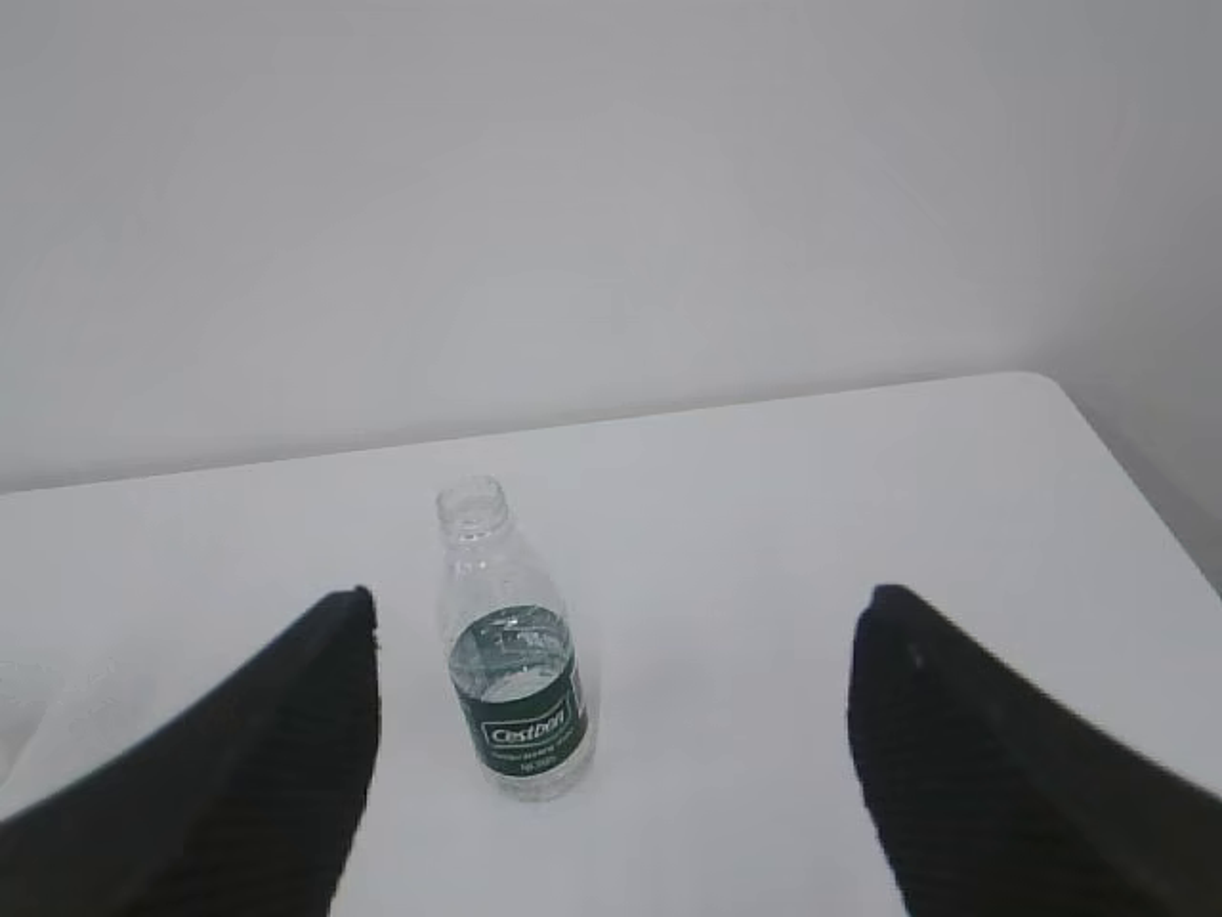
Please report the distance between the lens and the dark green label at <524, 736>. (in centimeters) about 43.3 cm
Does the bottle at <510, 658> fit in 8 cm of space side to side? yep
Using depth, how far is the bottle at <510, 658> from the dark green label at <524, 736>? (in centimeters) about 4.6 cm
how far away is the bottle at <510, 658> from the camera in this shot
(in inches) about 16.2 in
